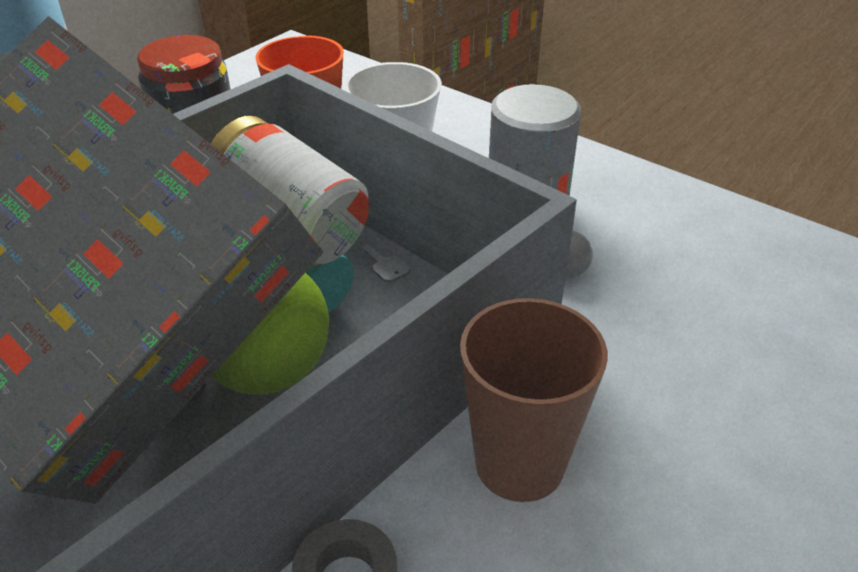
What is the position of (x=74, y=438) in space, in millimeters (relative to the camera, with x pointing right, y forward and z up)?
(-166, 372, -71)

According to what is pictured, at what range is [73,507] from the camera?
1.607 feet

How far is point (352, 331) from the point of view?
23.83 inches

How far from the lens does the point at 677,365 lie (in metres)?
0.582

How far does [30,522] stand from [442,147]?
14.42 inches

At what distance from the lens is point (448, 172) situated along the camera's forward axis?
1.939 feet

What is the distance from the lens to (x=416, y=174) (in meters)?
0.619

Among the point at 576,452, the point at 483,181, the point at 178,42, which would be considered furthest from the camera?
the point at 178,42

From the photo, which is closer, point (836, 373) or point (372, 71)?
point (836, 373)

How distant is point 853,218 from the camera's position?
7.310 feet

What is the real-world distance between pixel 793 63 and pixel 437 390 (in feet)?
9.654

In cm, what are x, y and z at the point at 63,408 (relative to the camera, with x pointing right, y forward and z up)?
(-17.2, 37.5, -5.8)

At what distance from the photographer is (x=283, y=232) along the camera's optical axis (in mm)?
404

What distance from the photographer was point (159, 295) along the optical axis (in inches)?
15.22

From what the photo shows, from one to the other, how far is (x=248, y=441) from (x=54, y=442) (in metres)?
0.088

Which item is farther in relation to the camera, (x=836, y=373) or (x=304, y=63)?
(x=304, y=63)

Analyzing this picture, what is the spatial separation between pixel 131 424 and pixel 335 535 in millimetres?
133
